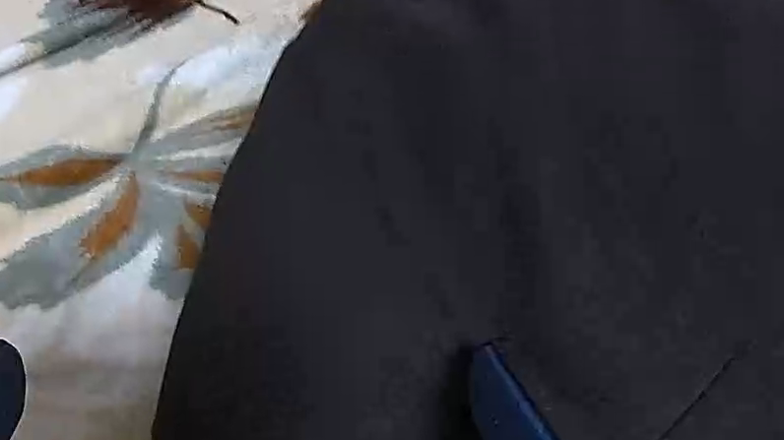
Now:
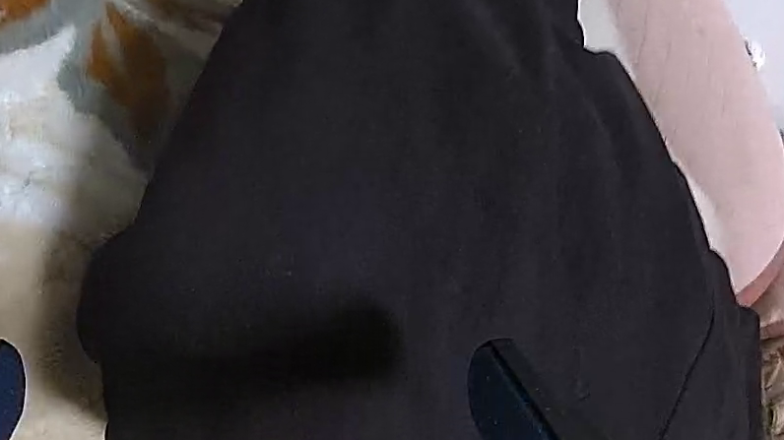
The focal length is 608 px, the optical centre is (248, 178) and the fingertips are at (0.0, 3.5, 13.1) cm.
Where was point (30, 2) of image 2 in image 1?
[114, 234]
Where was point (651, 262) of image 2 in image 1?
out of view
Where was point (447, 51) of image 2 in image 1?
[398, 77]
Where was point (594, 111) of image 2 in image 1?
[651, 10]
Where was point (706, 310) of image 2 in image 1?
out of view
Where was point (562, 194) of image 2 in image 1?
[592, 130]
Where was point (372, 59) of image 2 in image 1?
[325, 132]
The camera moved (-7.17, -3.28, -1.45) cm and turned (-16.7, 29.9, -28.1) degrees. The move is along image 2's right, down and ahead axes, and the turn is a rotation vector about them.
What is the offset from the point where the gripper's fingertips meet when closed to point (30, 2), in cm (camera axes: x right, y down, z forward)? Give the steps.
In image 1: (114, 234)
Lens distortion: large, but it mostly cancels out here
With the camera's turn undone = (114, 234) rotated by (16.7, -29.9, 28.1) degrees = (-270, -148)
Parallax in x = -270 - 30 = -300 px
Pixels from centre = -270 - 248 = -518 px
Depth = (focal length * move right - pixels from centre * move ahead) / parallax = (608 * (-7.17) - (-518) * (-1.45)) / (-300) = (-4359.36 - 751.1) / (-300) = -5110.46 / (-300) = 17.0 cm
Right of the camera ≈ -6.6 cm
Down from the camera ≈ -5.3 cm
From the fingertips = (right, down, depth) - fingertips = (-6.6, -5.3, 17.0) - (0.0, 3.5, 13.1) = (-6.6, -8.8, 3.9) cm
Is that point where the fingertips would close? no
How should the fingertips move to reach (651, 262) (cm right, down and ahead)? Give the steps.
In image 1: out of view, so can't triangulate
Depth ≈ 16.9 cm
Right of the camera ≈ 13.4 cm
Down from the camera ≈ 2.8 cm
From the fingertips = (right, down, depth) - fingertips = (13.4, 2.8, 16.9) - (0.0, 3.5, 13.1) = (13.4, -0.7, 3.8) cm
Is that point where the fingertips would close? no
